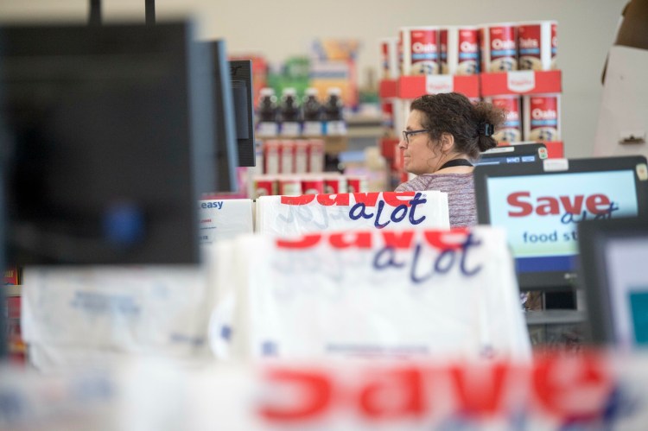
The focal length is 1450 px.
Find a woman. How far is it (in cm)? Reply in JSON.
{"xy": [447, 148], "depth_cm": 429.1}
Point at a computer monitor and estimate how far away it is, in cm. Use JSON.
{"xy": [223, 121], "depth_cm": 291.2}
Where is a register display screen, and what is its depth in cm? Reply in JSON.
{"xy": [555, 212], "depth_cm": 302.3}
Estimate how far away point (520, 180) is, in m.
2.992
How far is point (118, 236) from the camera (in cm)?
263.6
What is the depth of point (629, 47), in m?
5.451
